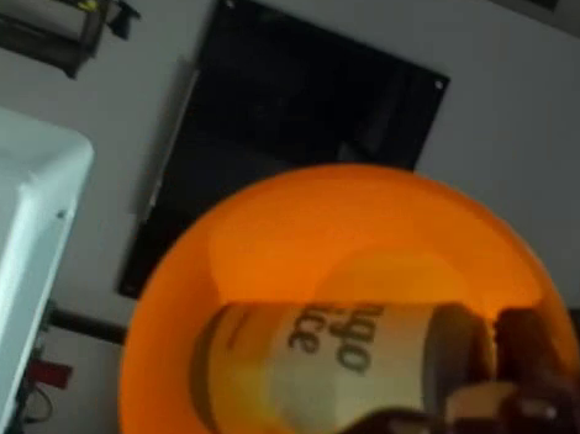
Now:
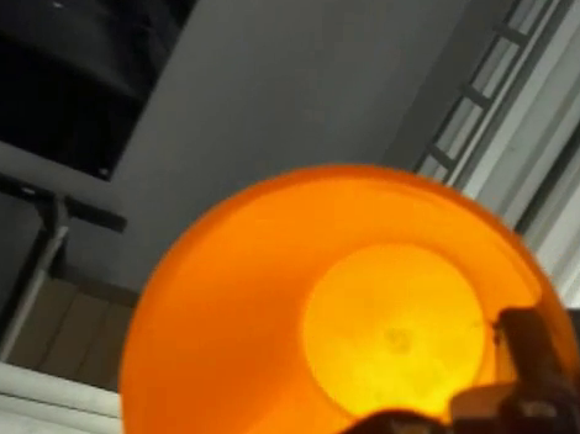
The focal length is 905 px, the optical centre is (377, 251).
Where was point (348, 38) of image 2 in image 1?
[557, 197]
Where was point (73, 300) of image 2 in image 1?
out of view
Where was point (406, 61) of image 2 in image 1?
out of view
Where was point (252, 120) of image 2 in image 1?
hidden
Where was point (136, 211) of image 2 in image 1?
hidden
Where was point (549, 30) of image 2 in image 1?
out of view
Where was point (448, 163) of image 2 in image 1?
out of view
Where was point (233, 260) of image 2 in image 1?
out of view
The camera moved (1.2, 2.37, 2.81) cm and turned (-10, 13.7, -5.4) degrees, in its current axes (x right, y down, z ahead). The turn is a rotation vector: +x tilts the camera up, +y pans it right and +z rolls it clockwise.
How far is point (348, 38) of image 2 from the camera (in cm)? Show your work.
Match in image 1: (557, 197)
Lens distortion: small
Without the rotation = (557, 197) rotated by (10, -13.7, 5.4) degrees = (352, 45)
Parallax in y = 45 - 38 = 7 px, too small to triangulate
Estimated depth: about 401.6 cm
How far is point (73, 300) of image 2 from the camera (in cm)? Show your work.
Match in image 1: out of view, so can't triangulate
Estimated depth: about 370.4 cm
